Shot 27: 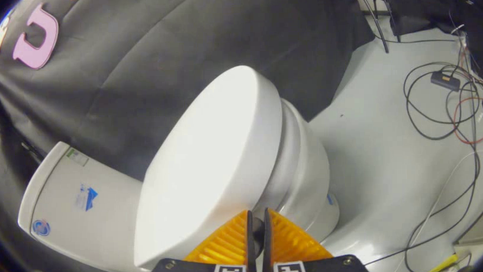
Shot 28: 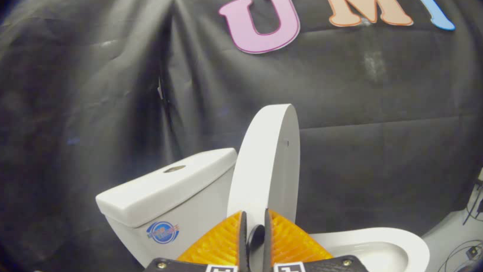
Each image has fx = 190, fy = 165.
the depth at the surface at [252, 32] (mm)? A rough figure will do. Its depth is about 663mm.
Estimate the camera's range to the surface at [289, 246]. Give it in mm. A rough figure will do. About 88mm.
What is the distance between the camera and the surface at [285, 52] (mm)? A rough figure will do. Depth: 625mm.
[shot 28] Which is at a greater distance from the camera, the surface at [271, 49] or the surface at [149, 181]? The surface at [271, 49] sits farther back.
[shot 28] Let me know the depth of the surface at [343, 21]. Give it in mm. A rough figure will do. I'd estimate 496mm.
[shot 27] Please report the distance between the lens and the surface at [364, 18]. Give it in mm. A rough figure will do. Roughly 616mm.
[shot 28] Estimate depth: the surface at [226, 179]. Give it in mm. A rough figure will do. About 397mm.
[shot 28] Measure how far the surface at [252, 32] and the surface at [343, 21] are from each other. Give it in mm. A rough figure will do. Somewhere around 353mm.
